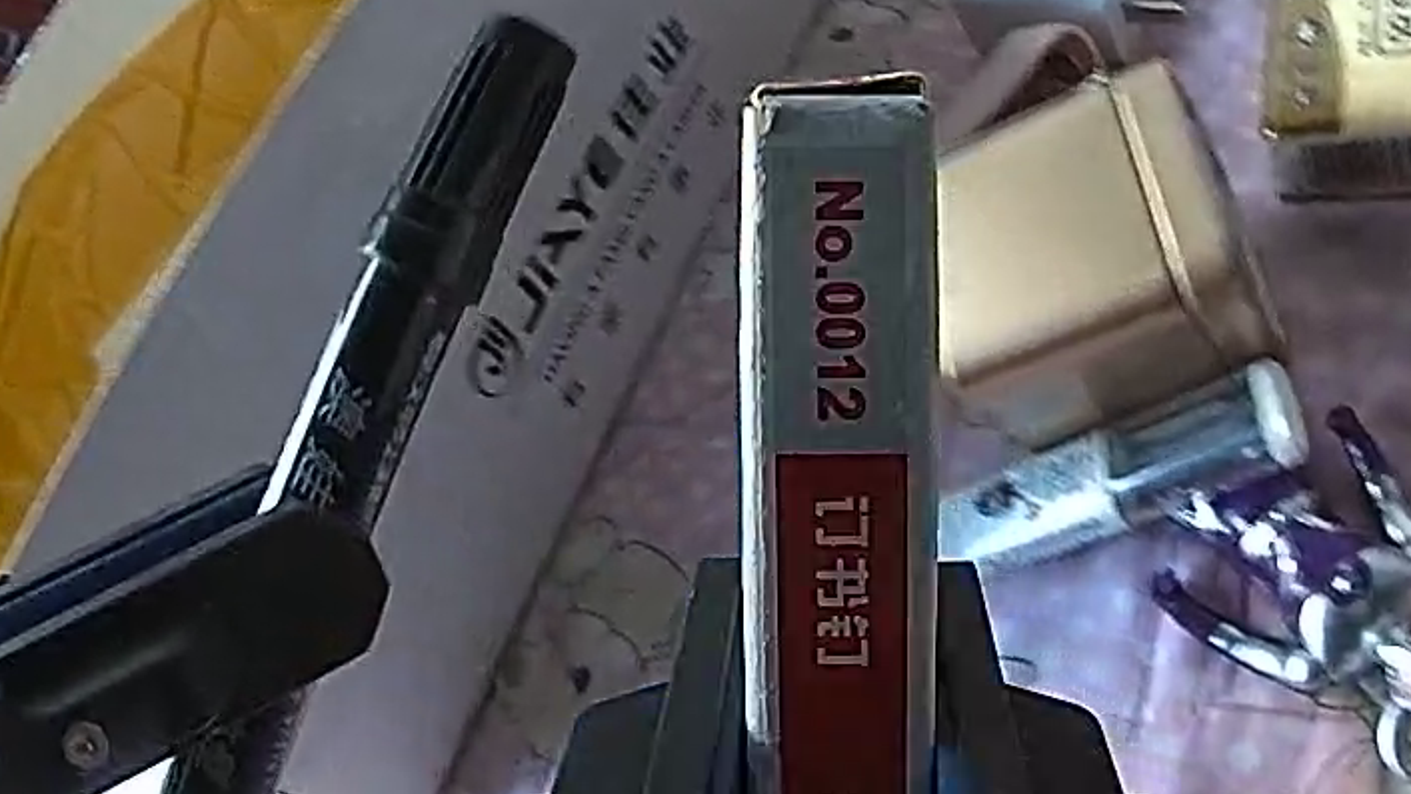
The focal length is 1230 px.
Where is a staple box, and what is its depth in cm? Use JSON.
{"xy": [842, 465], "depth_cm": 9.3}
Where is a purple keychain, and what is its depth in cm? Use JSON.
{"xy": [1332, 595], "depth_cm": 18.5}
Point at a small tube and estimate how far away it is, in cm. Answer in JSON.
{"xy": [1132, 475], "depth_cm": 20.9}
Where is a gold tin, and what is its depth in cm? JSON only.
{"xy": [1102, 255], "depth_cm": 19.6}
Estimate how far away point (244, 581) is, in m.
0.117
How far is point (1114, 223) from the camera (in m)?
0.196
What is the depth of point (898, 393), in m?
0.093
